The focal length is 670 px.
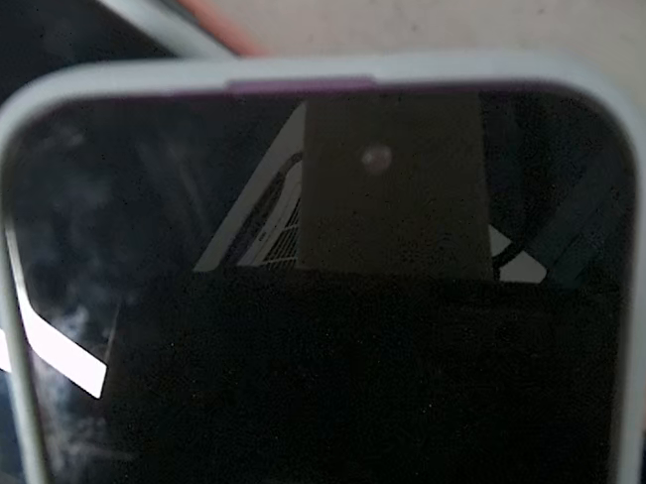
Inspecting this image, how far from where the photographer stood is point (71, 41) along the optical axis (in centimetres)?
8.5

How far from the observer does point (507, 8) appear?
0.10 meters

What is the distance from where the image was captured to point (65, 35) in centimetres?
8.5

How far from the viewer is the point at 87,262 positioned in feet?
0.28

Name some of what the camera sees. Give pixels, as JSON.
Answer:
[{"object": "top phone", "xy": [325, 412]}]

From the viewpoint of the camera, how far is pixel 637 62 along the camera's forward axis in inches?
3.78
